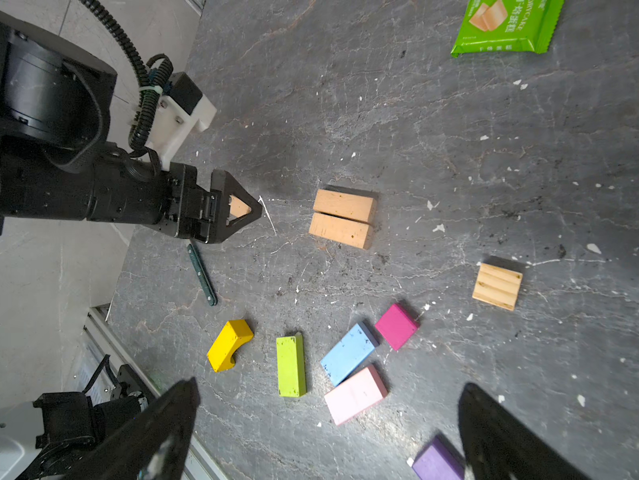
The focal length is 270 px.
- the purple block seen at [440, 464] distance along gripper axis: 5 cm
- pre-approach gripper alignment for the purple block seen at [440, 464]: 9 cm right; 16 cm down
- depth reading for the small tan cube seen at [496, 289]: 22 cm
- fingertip plane to the light blue block seen at [358, 344]: 13 cm
- the yellow block seen at [235, 335] forward separation from the gripper tips along the tool axis: 19 cm
- the pink block seen at [360, 392] forward offset from the jaw tips along the tool axis: 11 cm
- sideways offset of the pink block seen at [360, 392] from fingertips: 3 cm right
